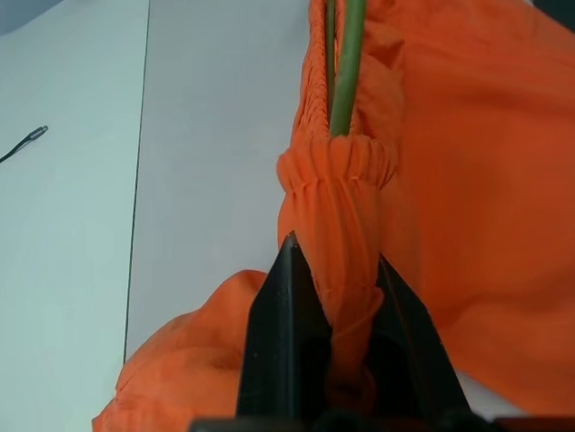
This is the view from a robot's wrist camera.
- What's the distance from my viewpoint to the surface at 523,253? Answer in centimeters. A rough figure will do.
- Looks like 18 cm.
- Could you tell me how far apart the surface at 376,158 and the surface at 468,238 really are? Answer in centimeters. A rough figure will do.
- ~15 cm
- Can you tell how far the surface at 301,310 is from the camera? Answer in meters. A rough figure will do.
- 0.06 m, roughly.
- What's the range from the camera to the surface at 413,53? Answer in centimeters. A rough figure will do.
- Approximately 25 cm.
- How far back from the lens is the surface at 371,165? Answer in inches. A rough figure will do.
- Roughly 3 in from the viewpoint.
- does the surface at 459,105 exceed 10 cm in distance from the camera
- yes
